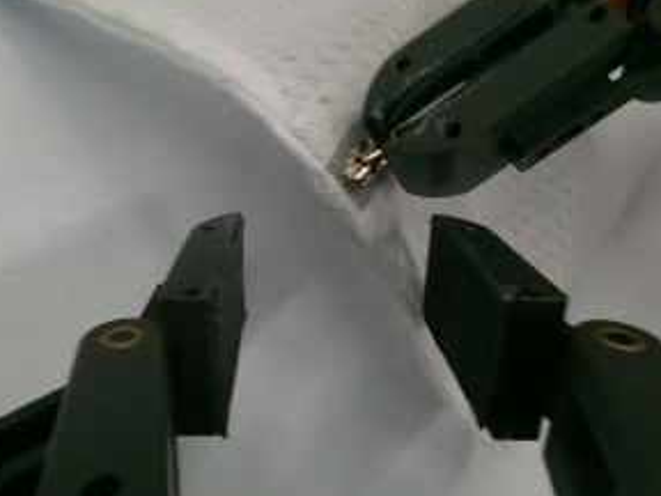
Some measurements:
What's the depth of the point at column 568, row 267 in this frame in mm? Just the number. 184
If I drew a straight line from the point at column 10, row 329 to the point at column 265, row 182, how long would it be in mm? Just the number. 74
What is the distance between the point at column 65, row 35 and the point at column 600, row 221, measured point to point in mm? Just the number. 198
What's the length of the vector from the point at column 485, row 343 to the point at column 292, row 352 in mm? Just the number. 64
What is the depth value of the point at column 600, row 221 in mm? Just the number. 203
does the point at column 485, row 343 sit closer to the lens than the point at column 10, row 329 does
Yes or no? yes
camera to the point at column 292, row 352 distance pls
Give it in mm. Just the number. 130
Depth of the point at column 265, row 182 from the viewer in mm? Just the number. 141
